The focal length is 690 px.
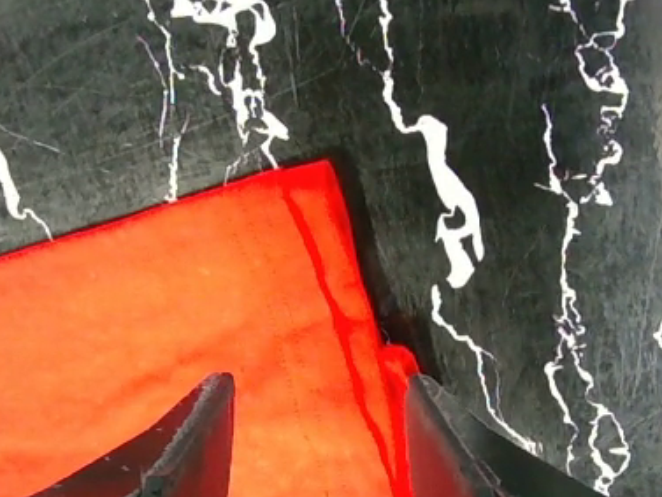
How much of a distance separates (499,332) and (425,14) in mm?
97

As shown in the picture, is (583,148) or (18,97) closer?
(583,148)

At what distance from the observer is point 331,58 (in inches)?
7.96

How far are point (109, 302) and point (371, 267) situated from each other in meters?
0.09

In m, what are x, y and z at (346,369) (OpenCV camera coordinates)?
(0.005, 0.040, 0.224)

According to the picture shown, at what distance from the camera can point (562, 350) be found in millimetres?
213

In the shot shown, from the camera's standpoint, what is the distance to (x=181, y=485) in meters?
0.09

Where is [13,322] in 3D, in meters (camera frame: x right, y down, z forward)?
(-0.114, 0.027, 0.244)

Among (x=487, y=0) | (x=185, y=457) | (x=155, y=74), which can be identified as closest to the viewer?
(x=185, y=457)

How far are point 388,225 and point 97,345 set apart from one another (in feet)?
0.37

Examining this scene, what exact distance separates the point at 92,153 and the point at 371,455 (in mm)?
135

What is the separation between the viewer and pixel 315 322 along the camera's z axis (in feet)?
0.73

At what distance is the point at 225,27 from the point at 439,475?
0.486ft

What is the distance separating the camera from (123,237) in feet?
0.75

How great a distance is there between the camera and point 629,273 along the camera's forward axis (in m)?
0.20

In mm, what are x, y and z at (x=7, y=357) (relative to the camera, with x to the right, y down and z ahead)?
(-119, 40, 249)

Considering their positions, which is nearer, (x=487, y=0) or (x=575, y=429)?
(x=487, y=0)

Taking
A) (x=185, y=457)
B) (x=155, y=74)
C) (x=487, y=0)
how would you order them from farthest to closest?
1. (x=155, y=74)
2. (x=487, y=0)
3. (x=185, y=457)

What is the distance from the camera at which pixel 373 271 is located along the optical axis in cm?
21.6

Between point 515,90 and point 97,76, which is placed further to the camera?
point 97,76

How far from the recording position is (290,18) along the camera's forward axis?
0.20 m

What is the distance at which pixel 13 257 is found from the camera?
0.24 meters

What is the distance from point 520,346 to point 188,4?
14.4 cm
